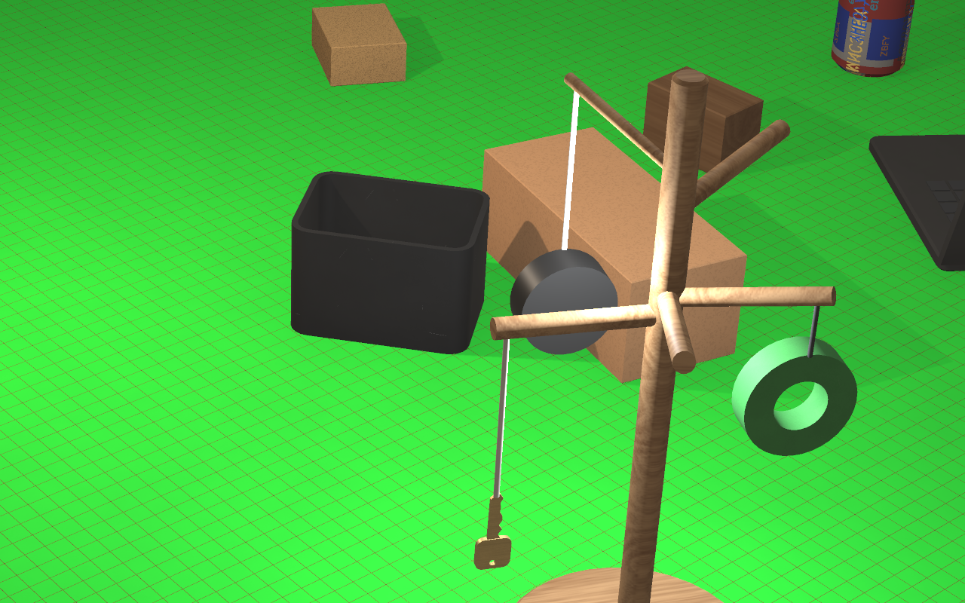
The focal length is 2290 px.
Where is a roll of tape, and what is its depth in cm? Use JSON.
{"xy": [805, 418], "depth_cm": 127.7}
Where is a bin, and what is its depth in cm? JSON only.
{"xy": [389, 272], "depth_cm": 165.3}
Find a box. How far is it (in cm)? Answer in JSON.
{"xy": [358, 44], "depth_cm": 203.5}
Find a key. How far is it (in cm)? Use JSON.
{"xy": [493, 541], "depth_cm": 131.3}
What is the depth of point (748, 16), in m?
2.224
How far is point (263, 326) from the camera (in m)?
1.700
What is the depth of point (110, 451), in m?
1.555
